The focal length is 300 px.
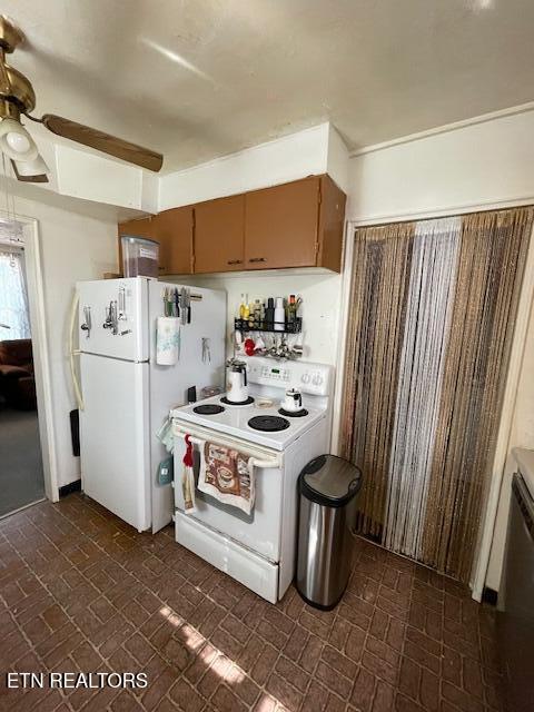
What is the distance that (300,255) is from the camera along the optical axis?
5.51 feet

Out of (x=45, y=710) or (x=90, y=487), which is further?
(x=90, y=487)

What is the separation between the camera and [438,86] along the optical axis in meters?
1.33

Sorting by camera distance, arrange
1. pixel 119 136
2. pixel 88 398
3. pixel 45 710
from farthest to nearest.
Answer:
pixel 88 398 → pixel 119 136 → pixel 45 710

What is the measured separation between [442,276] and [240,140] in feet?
4.71

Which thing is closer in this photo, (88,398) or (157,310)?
(157,310)

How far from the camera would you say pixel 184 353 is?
81.7 inches

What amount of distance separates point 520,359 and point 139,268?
7.34 feet

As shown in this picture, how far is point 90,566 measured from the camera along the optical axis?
5.84ft

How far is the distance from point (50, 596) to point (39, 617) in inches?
4.5

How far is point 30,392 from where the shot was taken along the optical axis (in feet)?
13.8

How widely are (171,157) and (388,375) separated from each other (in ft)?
6.76

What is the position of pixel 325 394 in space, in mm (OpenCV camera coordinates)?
(373, 245, 1926)

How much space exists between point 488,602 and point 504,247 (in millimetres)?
1892

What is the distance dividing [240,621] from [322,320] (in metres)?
1.72

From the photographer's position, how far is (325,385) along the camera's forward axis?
6.31ft

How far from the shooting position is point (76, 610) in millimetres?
1523

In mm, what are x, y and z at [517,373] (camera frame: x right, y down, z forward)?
(1253, 86, 1505)

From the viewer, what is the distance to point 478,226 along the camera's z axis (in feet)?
5.14

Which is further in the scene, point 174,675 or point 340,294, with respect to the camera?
point 340,294

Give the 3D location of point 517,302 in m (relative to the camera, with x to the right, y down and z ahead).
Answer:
(1.25, -0.27, 1.50)

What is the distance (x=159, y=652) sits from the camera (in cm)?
134

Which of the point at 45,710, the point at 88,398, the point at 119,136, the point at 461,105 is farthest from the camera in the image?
the point at 88,398
